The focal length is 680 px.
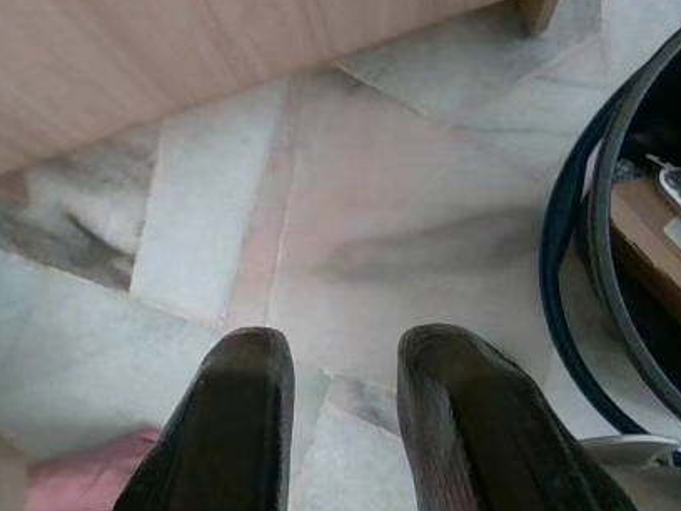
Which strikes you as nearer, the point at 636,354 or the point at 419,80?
the point at 636,354

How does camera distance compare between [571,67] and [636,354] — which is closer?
[636,354]

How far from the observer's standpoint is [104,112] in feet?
1.943

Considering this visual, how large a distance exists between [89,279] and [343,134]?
0.302m

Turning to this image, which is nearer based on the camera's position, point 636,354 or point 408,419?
point 408,419

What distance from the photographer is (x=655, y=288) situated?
446mm

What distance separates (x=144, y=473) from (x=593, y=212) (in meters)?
0.385

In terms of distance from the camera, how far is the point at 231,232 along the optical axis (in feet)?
2.248

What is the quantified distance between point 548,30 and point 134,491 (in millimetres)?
702

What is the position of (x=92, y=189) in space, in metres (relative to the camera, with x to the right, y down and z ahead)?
(-0.263, -0.070, 0.710)

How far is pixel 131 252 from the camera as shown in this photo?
69.4 cm

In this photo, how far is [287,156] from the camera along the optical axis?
0.693 m

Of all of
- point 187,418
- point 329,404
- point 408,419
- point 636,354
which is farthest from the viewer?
point 329,404

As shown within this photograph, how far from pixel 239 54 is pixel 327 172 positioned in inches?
6.32

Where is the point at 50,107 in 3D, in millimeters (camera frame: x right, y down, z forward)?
(-234, -120, 543)

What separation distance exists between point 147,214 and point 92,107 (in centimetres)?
15.2

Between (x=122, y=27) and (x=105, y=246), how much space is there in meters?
0.289

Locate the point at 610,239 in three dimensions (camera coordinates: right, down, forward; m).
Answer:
(0.164, -0.009, 0.427)

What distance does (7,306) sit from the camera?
710 millimetres

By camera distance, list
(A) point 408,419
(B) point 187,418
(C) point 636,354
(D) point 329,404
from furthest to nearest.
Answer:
(D) point 329,404 > (C) point 636,354 > (A) point 408,419 > (B) point 187,418

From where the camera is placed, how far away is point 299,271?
2.202 ft

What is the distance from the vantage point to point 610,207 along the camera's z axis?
1.342 ft

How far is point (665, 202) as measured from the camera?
478 mm
